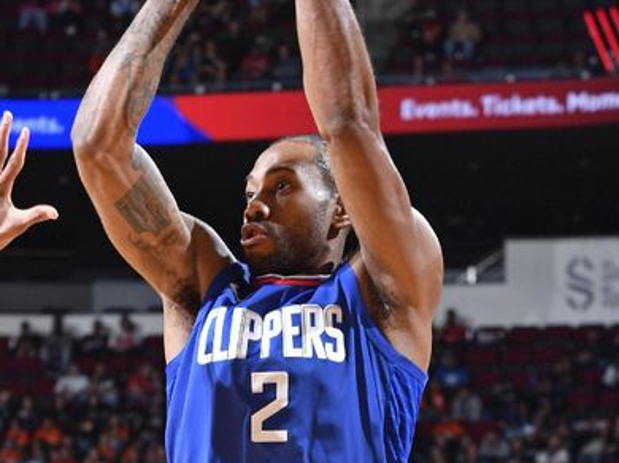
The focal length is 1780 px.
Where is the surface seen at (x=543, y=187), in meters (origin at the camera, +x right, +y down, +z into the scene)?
(3.27, -0.61, 25.15)

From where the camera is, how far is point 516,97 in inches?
848

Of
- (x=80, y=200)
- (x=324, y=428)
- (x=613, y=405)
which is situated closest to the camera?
(x=324, y=428)

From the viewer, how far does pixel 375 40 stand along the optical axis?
23306 mm

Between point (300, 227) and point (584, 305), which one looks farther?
point (584, 305)

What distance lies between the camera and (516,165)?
78.3 ft

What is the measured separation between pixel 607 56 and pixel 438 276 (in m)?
17.7

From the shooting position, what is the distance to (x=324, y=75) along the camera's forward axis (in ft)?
13.3

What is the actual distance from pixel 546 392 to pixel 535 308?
2.75 m

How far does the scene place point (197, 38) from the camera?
2325 cm

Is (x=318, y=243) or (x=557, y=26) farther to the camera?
(x=557, y=26)

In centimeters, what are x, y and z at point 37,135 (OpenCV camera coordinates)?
(-333, -118, 2171)

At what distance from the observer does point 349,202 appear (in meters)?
4.07

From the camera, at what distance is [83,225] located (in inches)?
1012

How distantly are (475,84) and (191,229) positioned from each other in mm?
17384

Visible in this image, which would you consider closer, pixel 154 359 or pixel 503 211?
pixel 154 359

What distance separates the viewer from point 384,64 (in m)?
22.9

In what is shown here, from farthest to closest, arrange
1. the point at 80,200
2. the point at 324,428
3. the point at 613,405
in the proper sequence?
the point at 80,200 > the point at 613,405 > the point at 324,428

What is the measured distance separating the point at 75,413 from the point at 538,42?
24.4ft

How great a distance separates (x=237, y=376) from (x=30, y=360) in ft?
60.0

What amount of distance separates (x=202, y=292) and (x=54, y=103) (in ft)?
58.4

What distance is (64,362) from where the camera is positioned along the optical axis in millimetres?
22028

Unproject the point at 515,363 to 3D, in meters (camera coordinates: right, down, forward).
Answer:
(2.45, 1.58, 21.32)
